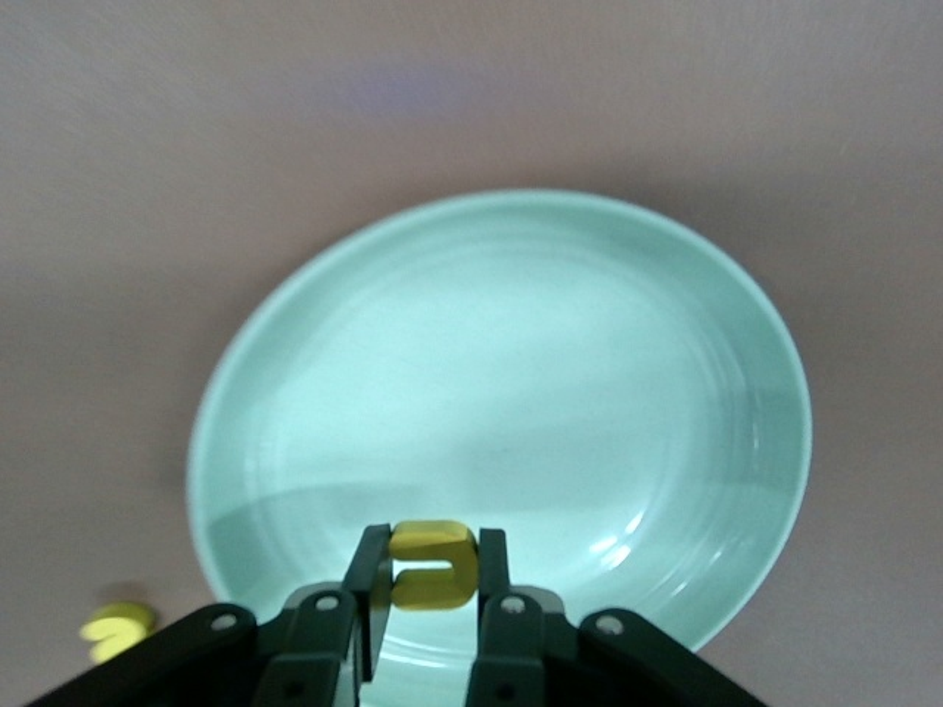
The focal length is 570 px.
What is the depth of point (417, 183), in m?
0.17
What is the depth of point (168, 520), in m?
0.20
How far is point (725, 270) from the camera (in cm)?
16.4
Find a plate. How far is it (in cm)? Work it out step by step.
Position in the image: (548, 367)
Edge pixels: (207, 391), (810, 432)
Apparent size = sqrt((810 - 207)^2 + (432 - 391)^2) = 604 px
True size: about 18.6 cm
Distance from the camera = focal length * true size / apparent size = 570 * 18.6 / 604 = 17.6 cm
